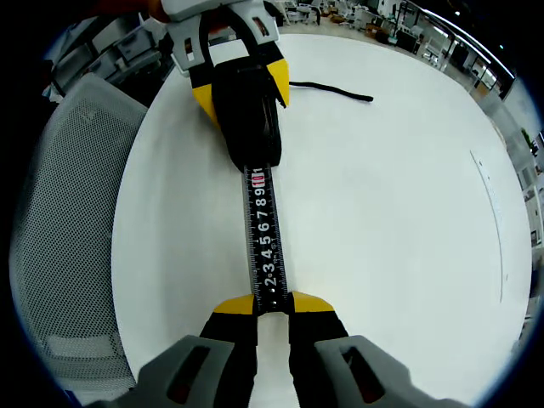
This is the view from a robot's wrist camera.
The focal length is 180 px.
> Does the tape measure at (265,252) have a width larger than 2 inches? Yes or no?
No
